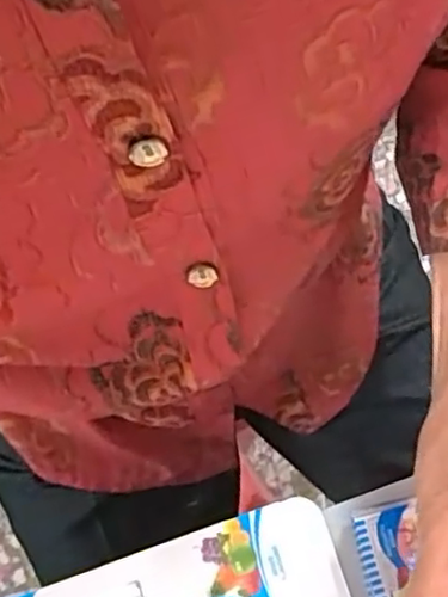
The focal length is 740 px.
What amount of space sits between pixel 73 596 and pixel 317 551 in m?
0.134

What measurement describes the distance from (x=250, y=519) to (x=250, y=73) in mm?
241

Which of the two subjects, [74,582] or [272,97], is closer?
[272,97]

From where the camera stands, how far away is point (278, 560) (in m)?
0.394

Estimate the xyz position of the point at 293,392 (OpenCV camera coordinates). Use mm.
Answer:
(52, 70, 540)

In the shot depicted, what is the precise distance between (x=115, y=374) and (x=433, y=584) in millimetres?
194

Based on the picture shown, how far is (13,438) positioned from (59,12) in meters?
0.337

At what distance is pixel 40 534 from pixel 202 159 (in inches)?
14.56

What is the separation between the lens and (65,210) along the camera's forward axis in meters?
0.291

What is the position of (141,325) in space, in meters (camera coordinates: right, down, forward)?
(-0.039, 0.014, 0.366)

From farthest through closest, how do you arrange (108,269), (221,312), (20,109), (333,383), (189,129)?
1. (333,383)
2. (221,312)
3. (108,269)
4. (189,129)
5. (20,109)

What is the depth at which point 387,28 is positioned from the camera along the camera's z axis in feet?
0.886

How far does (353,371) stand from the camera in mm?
529

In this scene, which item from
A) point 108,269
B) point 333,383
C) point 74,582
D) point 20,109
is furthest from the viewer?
point 333,383

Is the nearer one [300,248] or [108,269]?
[108,269]

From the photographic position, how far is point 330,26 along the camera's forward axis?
0.263 metres

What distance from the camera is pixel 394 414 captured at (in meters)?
0.542

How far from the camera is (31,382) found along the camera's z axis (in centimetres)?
39.0

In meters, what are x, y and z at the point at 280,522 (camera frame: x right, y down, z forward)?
(0.031, 0.124, 0.399)

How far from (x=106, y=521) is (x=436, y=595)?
0.325 meters

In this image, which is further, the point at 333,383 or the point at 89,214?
the point at 333,383

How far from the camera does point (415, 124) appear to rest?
1.194 ft

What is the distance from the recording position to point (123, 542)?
0.529 metres
